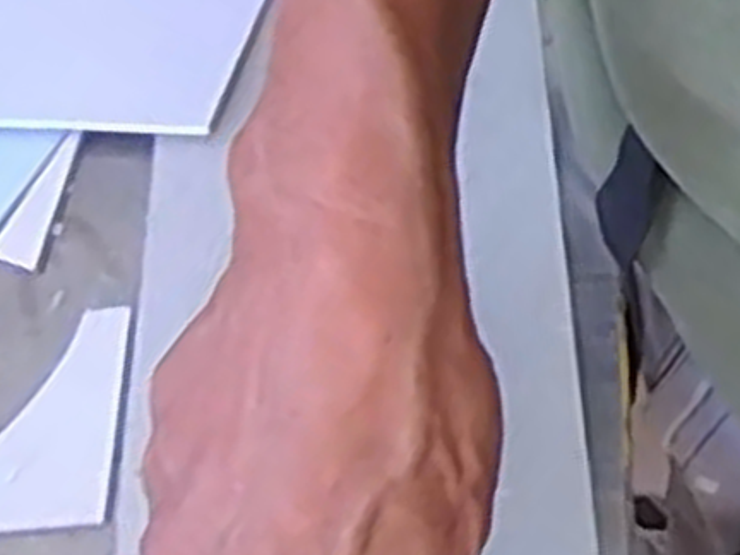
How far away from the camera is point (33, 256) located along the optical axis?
1.535 ft

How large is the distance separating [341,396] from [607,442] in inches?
6.05

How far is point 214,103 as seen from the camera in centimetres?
48.4

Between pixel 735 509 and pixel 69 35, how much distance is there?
293 millimetres

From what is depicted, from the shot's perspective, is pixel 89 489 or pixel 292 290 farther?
pixel 89 489

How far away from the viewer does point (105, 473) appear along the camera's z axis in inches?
16.74

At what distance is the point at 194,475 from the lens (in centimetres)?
30.9

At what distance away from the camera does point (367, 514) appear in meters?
0.29

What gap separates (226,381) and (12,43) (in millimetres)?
261

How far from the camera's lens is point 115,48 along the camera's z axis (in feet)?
1.65

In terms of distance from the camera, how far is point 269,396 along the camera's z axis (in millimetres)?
288

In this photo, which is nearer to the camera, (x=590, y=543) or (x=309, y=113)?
(x=309, y=113)

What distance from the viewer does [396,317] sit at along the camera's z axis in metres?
0.28

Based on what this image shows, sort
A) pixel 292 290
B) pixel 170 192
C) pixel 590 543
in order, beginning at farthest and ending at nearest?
pixel 170 192
pixel 590 543
pixel 292 290

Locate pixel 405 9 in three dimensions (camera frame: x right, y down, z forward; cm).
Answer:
(0.7, -5.5, 27.5)

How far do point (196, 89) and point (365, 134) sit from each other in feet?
0.73

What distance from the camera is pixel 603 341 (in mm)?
428

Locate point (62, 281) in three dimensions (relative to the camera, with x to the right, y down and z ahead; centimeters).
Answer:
(-10.0, 0.1, 46.2)

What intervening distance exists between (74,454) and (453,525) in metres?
0.17

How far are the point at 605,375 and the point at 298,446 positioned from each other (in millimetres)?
161

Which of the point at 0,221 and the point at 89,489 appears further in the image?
the point at 0,221

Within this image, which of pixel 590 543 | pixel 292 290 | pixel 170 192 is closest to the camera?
pixel 292 290

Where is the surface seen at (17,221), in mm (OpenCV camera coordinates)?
(-117, -20, 473)
